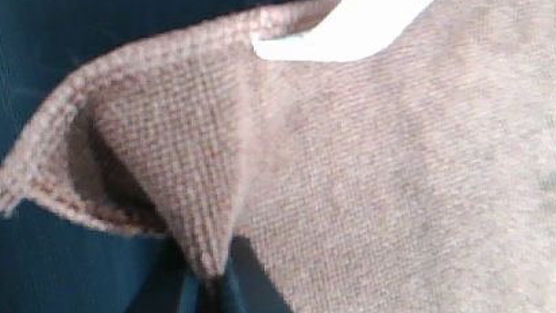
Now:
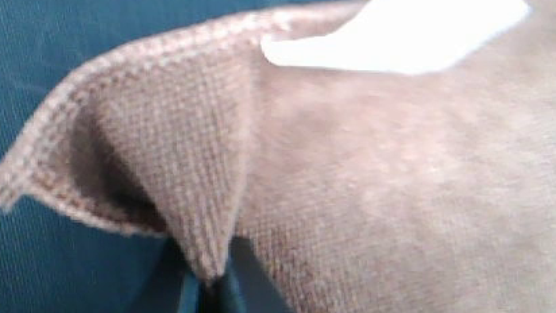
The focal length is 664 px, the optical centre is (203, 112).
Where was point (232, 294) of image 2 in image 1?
on the gripper
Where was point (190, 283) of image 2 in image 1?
on the gripper
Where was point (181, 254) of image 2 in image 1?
on the gripper
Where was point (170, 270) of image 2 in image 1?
on the gripper
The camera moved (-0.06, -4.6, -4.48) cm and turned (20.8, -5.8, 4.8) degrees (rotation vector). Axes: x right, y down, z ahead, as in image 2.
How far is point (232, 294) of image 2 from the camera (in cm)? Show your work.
Same point in image 1: it moves with the camera, so can't triangulate
Estimated depth ≈ 9.5 cm
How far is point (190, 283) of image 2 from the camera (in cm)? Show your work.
Same point in image 1: it moves with the camera, so can't triangulate
Estimated depth ≈ 9.9 cm
